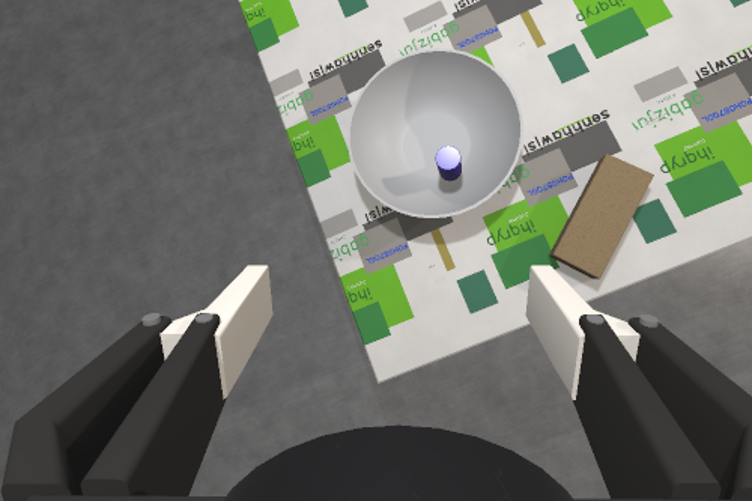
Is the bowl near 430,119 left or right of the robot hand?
right
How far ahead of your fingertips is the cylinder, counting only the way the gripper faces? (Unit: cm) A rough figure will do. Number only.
27
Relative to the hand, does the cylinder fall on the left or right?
right
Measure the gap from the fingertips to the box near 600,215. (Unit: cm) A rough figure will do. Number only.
32
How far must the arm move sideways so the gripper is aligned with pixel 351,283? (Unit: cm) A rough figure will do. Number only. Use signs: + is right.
-5
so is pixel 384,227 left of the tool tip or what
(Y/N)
Y
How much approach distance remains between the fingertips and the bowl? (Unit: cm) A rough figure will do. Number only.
35
